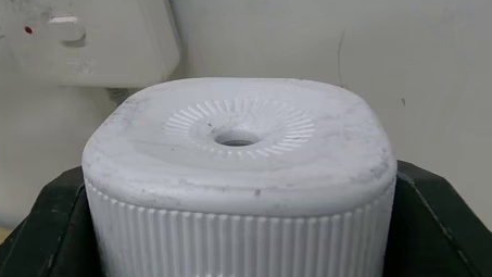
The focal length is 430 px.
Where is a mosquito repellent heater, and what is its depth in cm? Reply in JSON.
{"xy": [239, 202], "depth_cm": 6.1}
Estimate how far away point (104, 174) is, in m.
0.069
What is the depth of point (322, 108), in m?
0.092
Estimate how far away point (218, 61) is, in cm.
21.2
